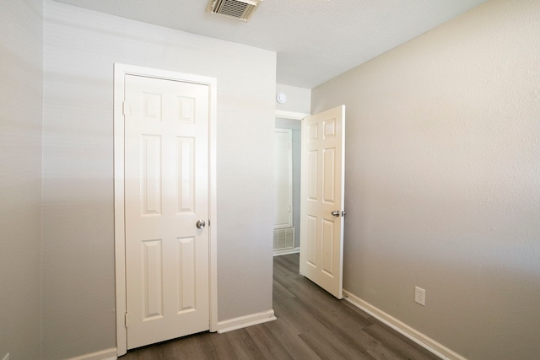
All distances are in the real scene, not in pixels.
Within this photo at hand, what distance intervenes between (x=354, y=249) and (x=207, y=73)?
2.24 metres

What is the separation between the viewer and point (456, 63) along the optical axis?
1.72m

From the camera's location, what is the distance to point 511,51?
4.79ft

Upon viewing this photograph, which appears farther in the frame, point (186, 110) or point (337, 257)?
point (337, 257)

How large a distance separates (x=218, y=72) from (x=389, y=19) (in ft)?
4.41

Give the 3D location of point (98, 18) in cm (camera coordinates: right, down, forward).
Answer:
(-119, -112, 167)

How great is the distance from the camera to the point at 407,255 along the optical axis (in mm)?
2057

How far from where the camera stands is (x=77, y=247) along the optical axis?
1.65 m

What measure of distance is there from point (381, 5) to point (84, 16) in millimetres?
1993

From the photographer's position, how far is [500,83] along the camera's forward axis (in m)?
1.50

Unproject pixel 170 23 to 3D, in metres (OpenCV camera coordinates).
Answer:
(-0.74, -1.17, 1.80)

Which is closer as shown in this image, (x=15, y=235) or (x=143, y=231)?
(x=15, y=235)

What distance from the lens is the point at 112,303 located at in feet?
5.70

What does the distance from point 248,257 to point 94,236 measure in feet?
3.87

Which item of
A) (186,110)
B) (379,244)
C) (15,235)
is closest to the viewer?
(15,235)

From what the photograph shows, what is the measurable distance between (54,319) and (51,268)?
340mm

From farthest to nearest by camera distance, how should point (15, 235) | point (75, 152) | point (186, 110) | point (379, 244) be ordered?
point (379, 244) > point (186, 110) > point (75, 152) > point (15, 235)

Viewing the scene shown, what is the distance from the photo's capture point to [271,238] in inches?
89.8

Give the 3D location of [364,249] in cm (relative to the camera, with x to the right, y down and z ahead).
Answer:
(97, 72, 248)

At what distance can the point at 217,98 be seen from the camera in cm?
202

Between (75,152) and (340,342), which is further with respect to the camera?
(340,342)

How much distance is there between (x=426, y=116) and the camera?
6.27ft

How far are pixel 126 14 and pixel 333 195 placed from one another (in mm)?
2365
